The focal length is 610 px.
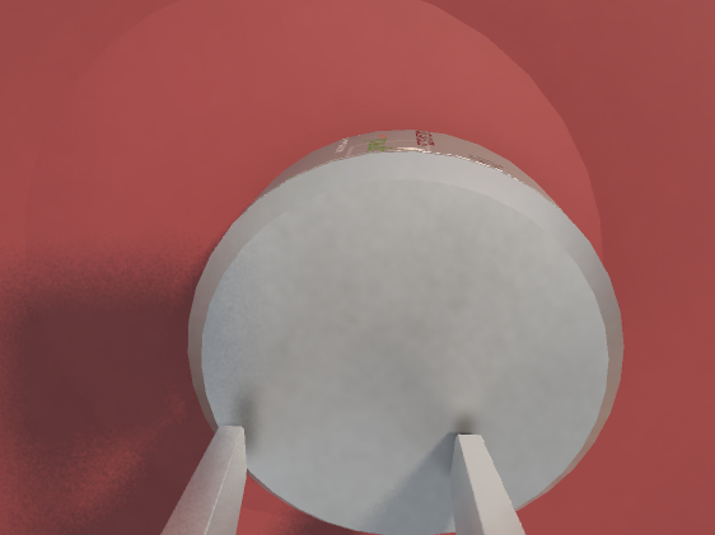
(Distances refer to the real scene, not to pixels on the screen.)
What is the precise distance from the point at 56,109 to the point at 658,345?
0.490ft

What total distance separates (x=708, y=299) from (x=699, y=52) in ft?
0.176

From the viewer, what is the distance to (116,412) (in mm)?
167

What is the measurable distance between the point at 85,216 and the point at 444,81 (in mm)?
90

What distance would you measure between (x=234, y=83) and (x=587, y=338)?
0.295ft

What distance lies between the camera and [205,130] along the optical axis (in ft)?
0.452

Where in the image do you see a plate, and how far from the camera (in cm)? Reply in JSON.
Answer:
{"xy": [265, 73], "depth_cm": 13.3}

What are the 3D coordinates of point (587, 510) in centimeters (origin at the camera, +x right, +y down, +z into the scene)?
(5.9, 6.3, 16.0)

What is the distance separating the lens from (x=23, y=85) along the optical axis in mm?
134

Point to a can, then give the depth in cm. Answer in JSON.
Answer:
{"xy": [403, 331], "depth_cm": 11.3}

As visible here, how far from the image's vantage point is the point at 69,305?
0.512ft

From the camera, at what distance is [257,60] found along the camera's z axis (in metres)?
0.132

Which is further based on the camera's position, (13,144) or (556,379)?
(13,144)

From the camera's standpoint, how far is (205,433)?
0.549 ft

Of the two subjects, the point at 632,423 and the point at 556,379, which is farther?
the point at 632,423

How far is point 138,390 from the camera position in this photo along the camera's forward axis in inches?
6.45

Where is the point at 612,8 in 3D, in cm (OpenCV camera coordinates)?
(4.9, -5.0, 11.8)

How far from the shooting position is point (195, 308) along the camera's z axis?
0.118 m

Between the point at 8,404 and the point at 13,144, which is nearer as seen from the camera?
the point at 13,144
